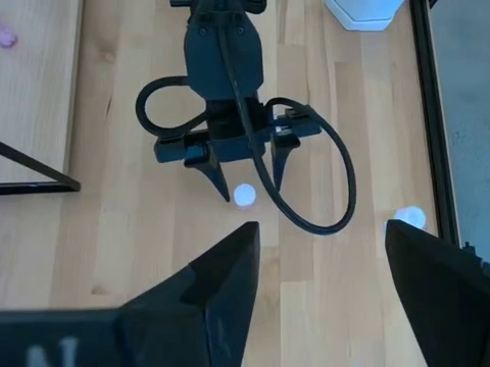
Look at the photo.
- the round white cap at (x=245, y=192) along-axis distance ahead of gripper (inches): 11.0
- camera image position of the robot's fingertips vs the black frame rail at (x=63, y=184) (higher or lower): lower
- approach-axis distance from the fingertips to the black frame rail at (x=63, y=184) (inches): 10.7
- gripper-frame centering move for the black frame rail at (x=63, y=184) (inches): 11.4 to the left, then 3.4 down
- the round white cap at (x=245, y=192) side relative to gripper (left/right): left
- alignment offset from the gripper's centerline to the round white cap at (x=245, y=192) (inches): 2.7 to the left, then 3.9 down
